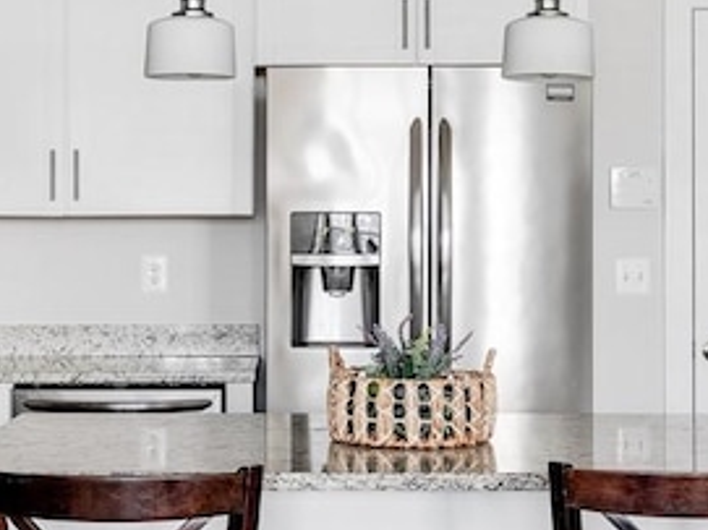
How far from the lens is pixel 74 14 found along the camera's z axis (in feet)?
13.8

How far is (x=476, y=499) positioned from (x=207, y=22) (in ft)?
3.26

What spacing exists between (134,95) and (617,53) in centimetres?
153

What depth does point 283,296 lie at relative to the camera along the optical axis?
396 centimetres

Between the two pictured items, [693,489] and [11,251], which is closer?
[693,489]

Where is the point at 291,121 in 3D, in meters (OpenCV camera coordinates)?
(-0.17, -0.39, 3.95)

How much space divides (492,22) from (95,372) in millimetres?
1528

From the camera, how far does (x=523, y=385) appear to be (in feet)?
12.9

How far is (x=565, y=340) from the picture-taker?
3.93 meters

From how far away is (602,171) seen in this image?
4.57 m

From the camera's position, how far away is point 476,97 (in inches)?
155

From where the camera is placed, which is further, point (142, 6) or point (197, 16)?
point (142, 6)

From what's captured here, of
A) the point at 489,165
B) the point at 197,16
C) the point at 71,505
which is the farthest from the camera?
the point at 489,165

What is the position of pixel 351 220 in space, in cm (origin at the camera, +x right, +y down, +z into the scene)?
(-1, -12, 396)

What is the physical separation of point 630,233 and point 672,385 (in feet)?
1.61

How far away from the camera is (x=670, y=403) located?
15.0ft

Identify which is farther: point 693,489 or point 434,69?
point 434,69

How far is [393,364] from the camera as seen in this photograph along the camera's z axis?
8.74 ft

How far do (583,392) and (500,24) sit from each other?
1098 millimetres

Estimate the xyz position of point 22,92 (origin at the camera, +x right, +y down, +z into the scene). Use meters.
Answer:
(-0.97, -0.51, 4.20)

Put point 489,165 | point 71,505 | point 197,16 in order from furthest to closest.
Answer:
1. point 489,165
2. point 197,16
3. point 71,505

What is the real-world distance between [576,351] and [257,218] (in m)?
1.14

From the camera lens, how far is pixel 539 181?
392 cm
